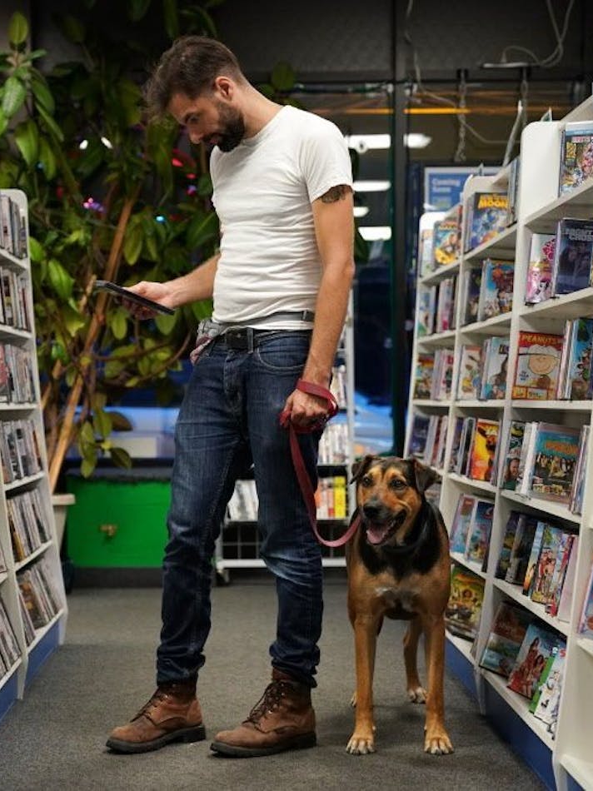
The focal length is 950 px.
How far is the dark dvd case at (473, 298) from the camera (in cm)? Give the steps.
Endpoints: (474, 266), (469, 324)
True size ≈ 21.4 cm
Apparent size = sqrt((474 - 469)^2 + (324 - 266)^2) = 58 px
Depth = focal length * true size / apparent size = 950 * 21.4 / 58 = 350.5 cm
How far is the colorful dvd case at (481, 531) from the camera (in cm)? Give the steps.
Endpoints: (487, 501), (477, 569)
True size ≈ 23.4 cm
Apparent size = sqrt((487 - 477)^2 + (569 - 501)^2) = 69 px
Depth = focal length * true size / apparent size = 950 * 23.4 / 69 = 322.2 cm
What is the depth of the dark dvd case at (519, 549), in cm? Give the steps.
Endpoints: (531, 516), (508, 582)
True size ≈ 20.3 cm
Apparent size = sqrt((531 - 508)^2 + (582 - 516)^2) = 70 px
Depth = focal length * true size / apparent size = 950 * 20.3 / 70 = 275.5 cm
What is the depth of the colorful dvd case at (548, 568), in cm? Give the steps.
Endpoints: (560, 529), (541, 604)
True size ≈ 20.6 cm
Apparent size = sqrt((560 - 541)^2 + (604 - 529)^2) = 77 px
Depth = focal length * true size / apparent size = 950 * 20.6 / 77 = 254.2 cm
